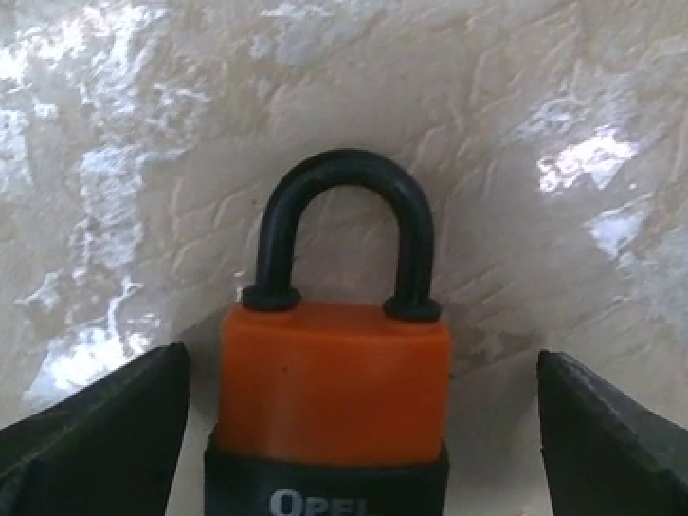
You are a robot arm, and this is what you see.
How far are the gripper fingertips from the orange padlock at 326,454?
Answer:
The orange padlock at 326,454 is 2.1 cm away.
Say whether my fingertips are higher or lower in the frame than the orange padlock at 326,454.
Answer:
In the frame, the fingertips appear higher than the orange padlock at 326,454.
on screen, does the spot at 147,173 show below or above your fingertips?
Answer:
The spot at 147,173 appears above the fingertips in the 2D image.
